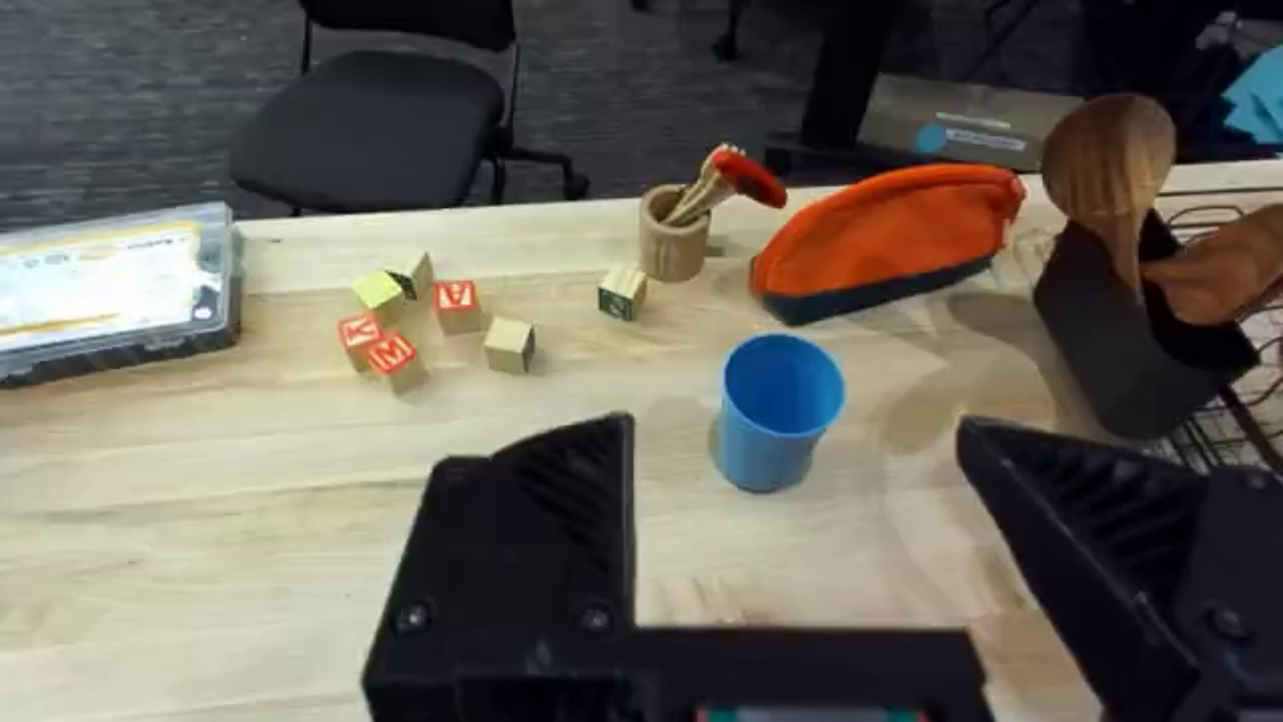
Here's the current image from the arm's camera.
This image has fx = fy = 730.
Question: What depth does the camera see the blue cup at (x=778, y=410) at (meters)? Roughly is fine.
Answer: Close to 0.52m.

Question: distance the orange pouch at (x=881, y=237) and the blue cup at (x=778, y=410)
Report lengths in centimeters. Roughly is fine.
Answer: ~18cm

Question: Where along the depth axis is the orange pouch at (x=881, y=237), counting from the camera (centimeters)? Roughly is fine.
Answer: Its depth is about 58cm.

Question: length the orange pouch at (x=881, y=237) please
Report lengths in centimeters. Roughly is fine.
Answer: My estimate is 23cm.

